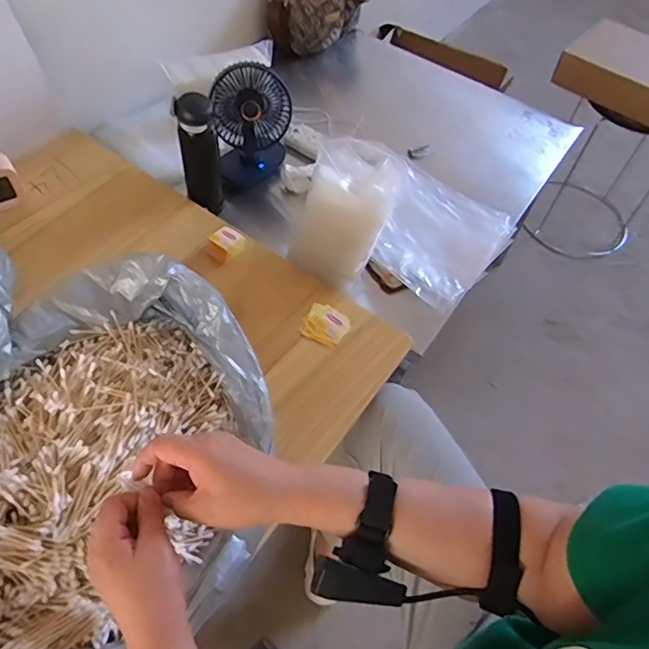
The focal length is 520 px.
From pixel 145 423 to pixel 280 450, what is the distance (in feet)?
0.65

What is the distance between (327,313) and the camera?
2.692 feet

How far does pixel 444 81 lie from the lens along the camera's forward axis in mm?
1456

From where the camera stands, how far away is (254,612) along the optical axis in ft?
3.40

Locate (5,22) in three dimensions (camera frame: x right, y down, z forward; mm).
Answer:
(-511, -485, 838)

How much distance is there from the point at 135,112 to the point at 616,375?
53.49 inches

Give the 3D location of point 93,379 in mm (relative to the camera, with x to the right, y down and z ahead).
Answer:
(-272, 64, 616)

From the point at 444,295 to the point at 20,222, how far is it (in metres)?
0.73

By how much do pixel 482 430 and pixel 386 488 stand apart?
0.91 metres

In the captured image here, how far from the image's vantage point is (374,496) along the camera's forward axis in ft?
1.40

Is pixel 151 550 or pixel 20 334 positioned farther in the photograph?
pixel 20 334

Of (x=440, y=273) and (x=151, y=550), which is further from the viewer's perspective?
(x=440, y=273)

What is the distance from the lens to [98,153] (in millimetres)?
1002

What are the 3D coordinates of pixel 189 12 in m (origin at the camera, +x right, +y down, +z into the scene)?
(-0.424, -0.981, 1.647)

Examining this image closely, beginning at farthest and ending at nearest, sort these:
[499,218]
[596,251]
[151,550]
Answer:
[596,251] → [499,218] → [151,550]

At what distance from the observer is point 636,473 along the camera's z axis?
123.2 centimetres

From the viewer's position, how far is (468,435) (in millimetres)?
1249

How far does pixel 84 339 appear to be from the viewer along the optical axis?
0.66m

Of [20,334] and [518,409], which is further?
[518,409]

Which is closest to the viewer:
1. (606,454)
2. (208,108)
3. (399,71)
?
(208,108)

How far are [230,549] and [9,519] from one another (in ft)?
0.78

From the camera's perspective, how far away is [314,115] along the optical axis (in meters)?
1.17

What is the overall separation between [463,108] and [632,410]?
93.8cm
